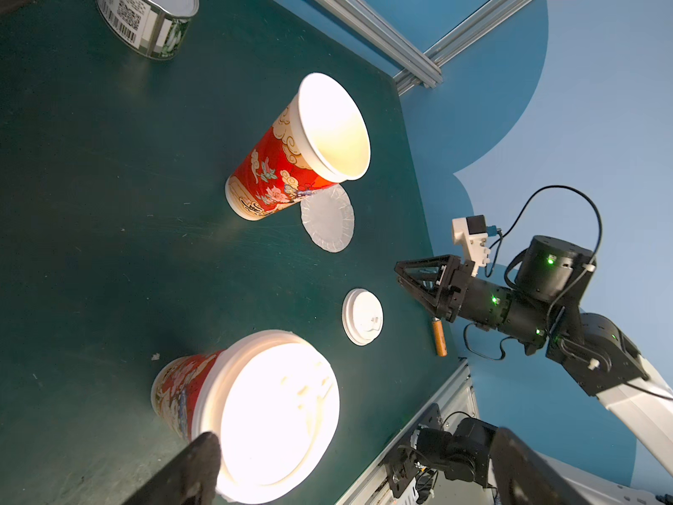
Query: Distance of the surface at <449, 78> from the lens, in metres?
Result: The distance from the camera to the surface at <449, 78> is 0.706 m.
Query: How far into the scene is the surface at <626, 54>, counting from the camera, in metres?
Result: Relative to the camera, the surface at <626, 54> sits at a depth of 0.497 m.
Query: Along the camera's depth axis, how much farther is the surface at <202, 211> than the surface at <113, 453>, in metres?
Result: The surface at <202, 211> is farther from the camera than the surface at <113, 453> by 0.093 m.
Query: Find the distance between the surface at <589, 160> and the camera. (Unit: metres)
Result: The surface at <589, 160> appears at a camera distance of 0.541 m.
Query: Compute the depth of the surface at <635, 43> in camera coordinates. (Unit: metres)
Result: The depth of the surface at <635, 43> is 0.489 m.
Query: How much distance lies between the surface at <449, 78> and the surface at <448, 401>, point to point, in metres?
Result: The real-world distance between the surface at <449, 78> and the surface at <448, 401> is approximately 0.731 m.
